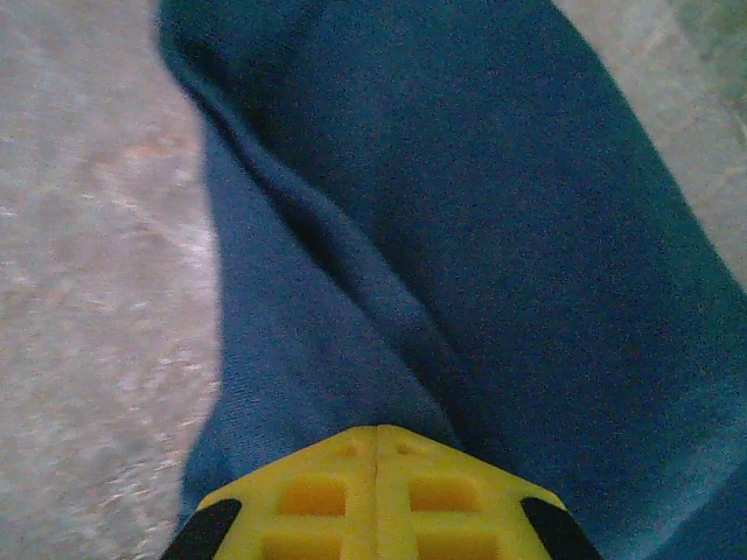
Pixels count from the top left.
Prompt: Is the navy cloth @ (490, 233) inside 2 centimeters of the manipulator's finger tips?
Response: no

